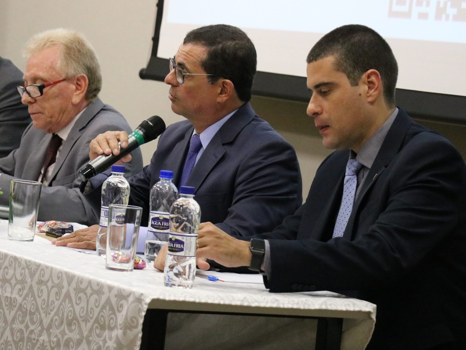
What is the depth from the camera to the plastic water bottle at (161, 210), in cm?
420.4
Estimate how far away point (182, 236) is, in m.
3.912
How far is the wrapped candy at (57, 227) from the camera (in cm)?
438.3
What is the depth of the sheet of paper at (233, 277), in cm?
413.5
